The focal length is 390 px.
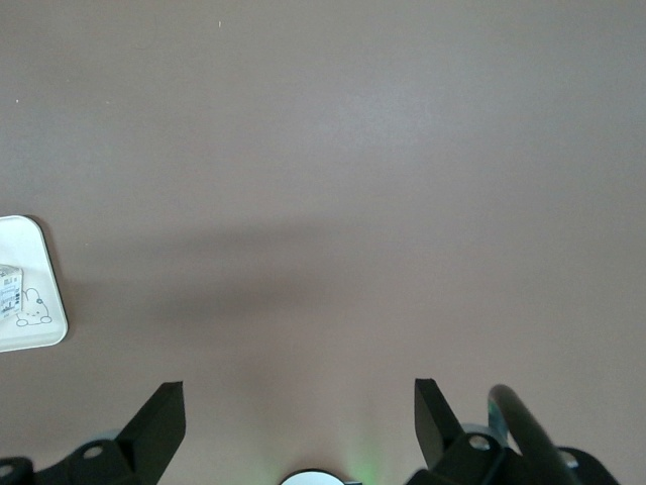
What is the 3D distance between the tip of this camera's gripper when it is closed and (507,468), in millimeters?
86

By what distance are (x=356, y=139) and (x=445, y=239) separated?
211 millimetres

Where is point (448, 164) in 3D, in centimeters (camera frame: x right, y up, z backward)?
(18.9, 12.3, -59.9)

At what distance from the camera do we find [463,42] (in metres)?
0.563

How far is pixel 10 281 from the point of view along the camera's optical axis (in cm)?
63.2

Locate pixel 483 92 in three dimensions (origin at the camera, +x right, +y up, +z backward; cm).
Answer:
(23.6, 22.5, -57.7)

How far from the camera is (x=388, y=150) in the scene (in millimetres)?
595

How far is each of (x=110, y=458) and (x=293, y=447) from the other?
2.221ft

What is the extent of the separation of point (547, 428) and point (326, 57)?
0.733 metres

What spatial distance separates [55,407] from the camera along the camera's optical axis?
0.687 meters

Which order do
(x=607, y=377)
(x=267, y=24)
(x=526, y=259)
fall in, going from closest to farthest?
(x=267, y=24) → (x=526, y=259) → (x=607, y=377)

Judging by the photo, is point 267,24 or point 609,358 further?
point 609,358

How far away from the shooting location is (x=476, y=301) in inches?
25.36

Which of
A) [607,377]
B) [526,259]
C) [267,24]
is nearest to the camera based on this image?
[267,24]

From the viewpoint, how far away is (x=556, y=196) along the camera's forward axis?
60.8cm

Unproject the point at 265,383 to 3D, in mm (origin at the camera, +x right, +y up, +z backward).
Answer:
(-103, -242, -676)

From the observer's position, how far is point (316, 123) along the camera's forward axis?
0.587 meters

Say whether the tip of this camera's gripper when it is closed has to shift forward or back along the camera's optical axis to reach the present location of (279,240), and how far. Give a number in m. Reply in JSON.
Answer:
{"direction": "forward", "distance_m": 0.461}

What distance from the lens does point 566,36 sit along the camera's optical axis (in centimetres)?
56.0

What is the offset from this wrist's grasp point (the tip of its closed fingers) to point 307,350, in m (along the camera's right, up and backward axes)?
(-0.020, -0.120, -0.499)

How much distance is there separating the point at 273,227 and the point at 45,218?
363 mm

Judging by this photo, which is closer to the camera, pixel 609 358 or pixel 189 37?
pixel 189 37

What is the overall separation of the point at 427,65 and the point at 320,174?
0.223 m

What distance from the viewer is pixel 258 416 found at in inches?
27.14

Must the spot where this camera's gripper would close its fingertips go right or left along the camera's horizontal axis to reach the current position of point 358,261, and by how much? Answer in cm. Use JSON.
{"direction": "right", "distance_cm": 6.5}

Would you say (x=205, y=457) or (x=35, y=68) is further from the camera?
(x=205, y=457)

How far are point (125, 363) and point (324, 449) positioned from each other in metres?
0.382
